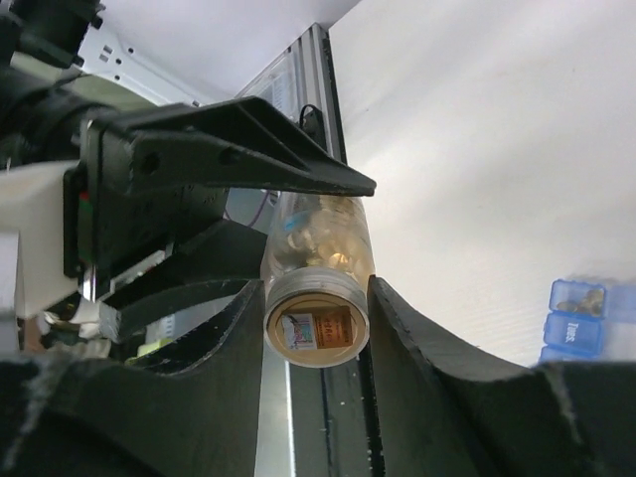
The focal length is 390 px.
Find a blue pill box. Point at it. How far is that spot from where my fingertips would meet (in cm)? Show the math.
Where the fingertips would meet: pixel (316, 278), depth: about 14.9 cm
Blue pill box: pixel (577, 333), depth: about 30.6 cm
Ahead = object depth - fingertip depth = 30.6 - 14.9 = 15.7 cm
Right of the fingertips: about 20.9 cm
Down from the fingertips: about 6.3 cm
Distance = sqrt(ahead^2 + right^2 + down^2) = sqrt(15.7^2 + 20.9^2 + 6.3^2) = 26.9 cm
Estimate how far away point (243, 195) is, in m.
0.743
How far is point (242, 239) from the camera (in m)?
0.227
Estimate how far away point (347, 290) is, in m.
0.135
